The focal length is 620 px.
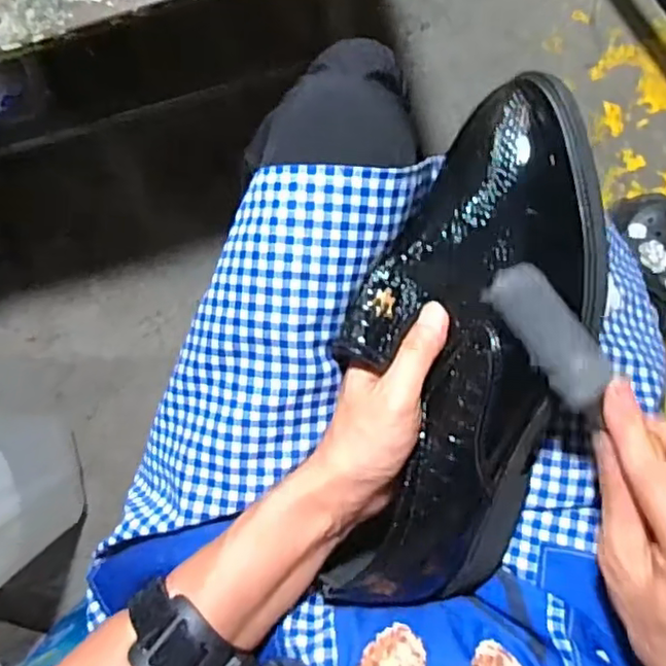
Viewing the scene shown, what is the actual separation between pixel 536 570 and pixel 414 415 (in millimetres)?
126

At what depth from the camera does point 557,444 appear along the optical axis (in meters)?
0.370

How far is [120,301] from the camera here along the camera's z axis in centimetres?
79.8

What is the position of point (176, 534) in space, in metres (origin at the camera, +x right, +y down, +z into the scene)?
(-0.089, 0.110, 0.359)

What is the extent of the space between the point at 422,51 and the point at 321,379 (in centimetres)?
59.6

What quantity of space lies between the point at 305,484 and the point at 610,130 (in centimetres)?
67.2

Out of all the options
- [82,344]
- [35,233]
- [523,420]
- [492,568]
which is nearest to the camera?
[523,420]

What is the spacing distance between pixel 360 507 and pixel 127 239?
0.581 m

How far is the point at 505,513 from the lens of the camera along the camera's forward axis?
36.0 cm

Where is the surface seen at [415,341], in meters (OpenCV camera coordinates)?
(0.041, 0.002, 0.330)

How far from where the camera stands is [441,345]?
0.330 meters

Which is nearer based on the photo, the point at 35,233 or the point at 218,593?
the point at 218,593

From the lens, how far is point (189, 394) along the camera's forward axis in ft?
1.188

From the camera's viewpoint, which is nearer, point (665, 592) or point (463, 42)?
point (665, 592)

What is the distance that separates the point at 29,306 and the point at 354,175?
2.132ft

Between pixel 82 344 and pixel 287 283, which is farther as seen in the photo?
pixel 82 344

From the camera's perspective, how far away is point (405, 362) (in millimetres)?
323

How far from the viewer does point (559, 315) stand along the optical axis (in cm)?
29.8

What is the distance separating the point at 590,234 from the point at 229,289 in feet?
0.609

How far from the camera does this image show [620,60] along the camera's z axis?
0.772m

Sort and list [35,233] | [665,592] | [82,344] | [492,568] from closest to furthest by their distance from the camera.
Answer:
[665,592]
[492,568]
[35,233]
[82,344]

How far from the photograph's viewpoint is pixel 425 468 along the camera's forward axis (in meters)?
0.330

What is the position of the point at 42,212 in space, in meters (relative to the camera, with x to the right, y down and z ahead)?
(-0.368, -0.155, 0.745)
